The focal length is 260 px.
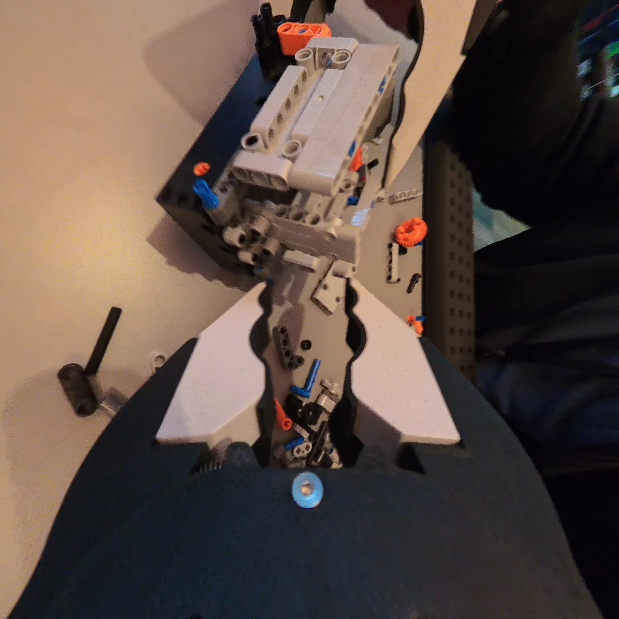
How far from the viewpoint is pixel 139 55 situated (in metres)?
0.135

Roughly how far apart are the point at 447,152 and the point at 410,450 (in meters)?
0.352

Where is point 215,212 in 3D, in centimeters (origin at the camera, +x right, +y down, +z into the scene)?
(-3.5, -3.6, 9.7)

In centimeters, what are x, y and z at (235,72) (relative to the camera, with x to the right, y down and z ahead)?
(-4.8, -15.3, 16.8)

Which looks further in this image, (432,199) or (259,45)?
(432,199)

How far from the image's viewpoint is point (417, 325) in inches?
10.63

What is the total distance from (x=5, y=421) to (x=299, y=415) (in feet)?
0.467

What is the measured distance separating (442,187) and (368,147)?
10.7cm

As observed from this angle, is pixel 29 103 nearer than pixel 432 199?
Yes

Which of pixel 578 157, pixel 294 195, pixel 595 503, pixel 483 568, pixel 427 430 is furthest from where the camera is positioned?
pixel 578 157

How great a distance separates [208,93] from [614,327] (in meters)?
0.402

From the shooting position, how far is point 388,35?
0.272 m

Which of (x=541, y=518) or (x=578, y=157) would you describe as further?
(x=578, y=157)

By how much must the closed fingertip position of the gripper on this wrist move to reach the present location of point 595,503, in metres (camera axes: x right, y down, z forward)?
(0.270, 0.199, 0.094)

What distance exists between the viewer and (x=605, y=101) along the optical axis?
271mm

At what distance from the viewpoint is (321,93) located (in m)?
0.097

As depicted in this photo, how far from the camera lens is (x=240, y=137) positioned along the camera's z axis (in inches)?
4.18

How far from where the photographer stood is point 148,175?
0.446 ft

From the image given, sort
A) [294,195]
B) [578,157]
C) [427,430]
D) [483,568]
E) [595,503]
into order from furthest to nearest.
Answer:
[578,157] → [595,503] → [294,195] → [427,430] → [483,568]

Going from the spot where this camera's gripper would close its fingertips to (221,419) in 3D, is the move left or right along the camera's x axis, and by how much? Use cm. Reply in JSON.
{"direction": "left", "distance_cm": 2.2}

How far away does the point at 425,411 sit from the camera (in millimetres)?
68

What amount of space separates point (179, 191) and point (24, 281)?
7.5 centimetres

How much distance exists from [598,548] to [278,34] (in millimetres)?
463

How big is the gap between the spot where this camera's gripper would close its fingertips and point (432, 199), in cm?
22.7

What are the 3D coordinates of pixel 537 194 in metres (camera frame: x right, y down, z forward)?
(0.284, -0.143, 0.323)

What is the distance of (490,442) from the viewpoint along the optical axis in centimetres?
6.1

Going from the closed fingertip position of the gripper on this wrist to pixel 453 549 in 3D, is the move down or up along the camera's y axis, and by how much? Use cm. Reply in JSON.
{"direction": "down", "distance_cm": 5.4}
